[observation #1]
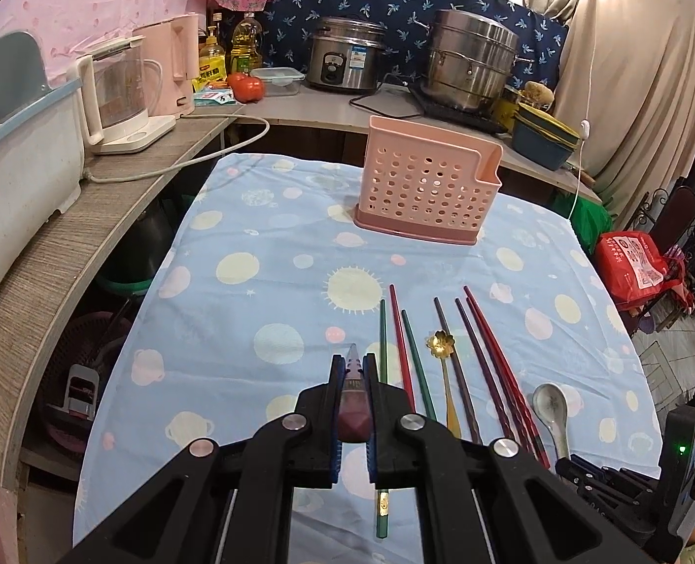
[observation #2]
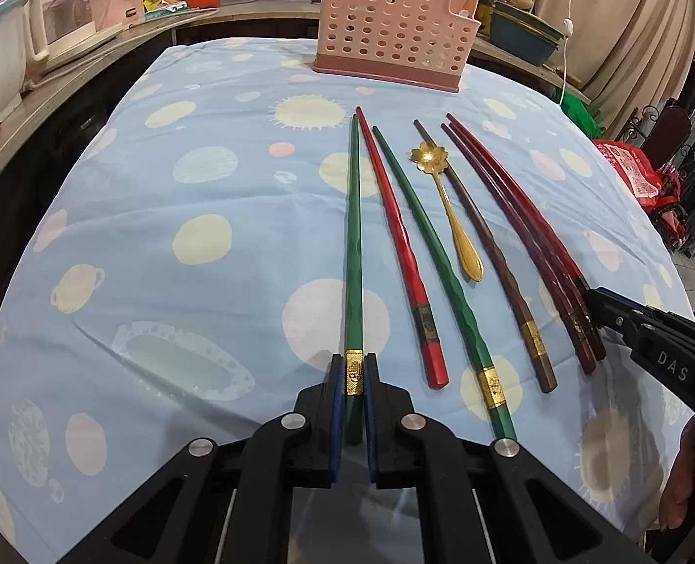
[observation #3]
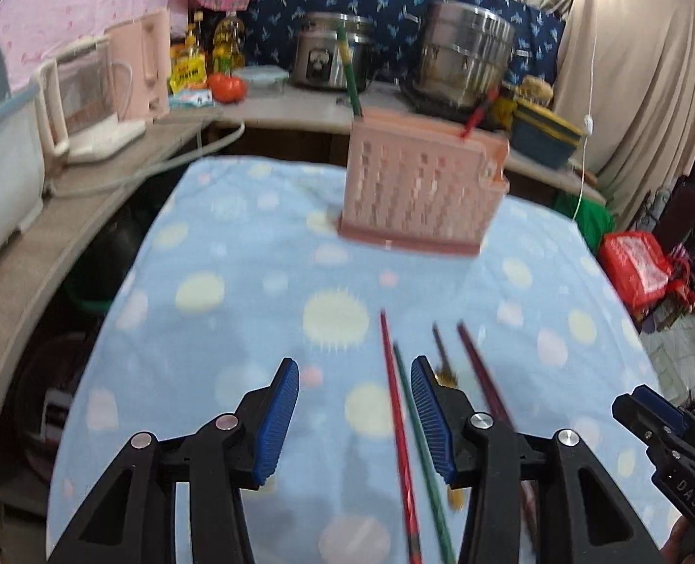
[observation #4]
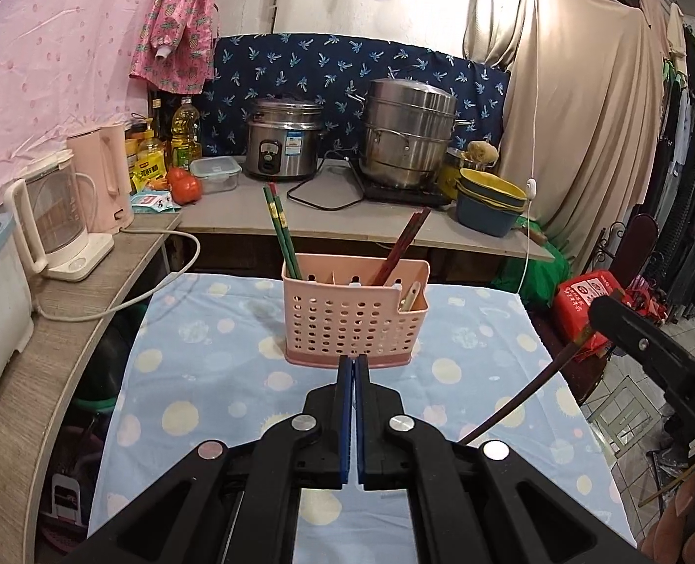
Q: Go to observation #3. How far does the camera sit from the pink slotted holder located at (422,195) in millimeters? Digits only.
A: 311
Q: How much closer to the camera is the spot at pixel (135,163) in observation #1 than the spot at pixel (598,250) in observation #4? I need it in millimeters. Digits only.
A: 642
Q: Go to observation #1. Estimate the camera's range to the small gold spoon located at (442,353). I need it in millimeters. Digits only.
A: 292
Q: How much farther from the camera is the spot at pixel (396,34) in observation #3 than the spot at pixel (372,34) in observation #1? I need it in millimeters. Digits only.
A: 133
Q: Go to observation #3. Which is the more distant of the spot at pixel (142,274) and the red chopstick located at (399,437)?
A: spot at pixel (142,274)
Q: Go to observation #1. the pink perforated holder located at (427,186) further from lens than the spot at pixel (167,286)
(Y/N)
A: Y
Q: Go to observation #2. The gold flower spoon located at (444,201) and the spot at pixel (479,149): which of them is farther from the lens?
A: spot at pixel (479,149)
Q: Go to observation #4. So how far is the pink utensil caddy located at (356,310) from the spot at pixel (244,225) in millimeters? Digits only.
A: 428
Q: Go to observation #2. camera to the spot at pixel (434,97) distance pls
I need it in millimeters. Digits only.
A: 288
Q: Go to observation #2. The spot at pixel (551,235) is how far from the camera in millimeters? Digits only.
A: 183
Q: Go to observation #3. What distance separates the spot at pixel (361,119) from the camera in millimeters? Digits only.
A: 271
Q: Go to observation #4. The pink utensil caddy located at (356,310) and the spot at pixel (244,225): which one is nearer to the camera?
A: pink utensil caddy located at (356,310)
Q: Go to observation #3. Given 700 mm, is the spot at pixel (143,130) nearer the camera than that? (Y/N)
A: Y
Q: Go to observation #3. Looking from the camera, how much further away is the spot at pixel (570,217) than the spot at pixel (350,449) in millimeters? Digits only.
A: 592
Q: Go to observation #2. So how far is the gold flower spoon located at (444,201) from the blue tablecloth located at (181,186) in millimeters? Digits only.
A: 175
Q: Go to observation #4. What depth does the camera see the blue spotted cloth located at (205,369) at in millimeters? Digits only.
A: 384
